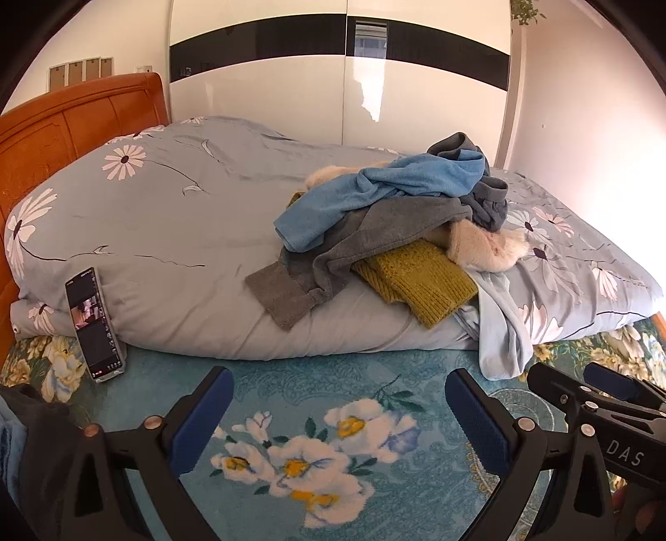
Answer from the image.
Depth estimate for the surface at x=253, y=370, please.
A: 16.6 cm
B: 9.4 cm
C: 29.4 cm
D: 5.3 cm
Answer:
C
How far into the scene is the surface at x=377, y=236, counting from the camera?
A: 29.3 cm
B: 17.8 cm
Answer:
A
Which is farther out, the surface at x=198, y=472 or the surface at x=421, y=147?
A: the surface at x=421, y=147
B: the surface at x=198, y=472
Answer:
A
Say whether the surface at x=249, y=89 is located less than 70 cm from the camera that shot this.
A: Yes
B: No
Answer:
B
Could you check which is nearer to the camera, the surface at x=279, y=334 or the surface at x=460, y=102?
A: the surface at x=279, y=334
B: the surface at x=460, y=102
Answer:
A
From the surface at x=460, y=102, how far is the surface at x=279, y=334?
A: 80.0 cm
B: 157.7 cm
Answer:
B
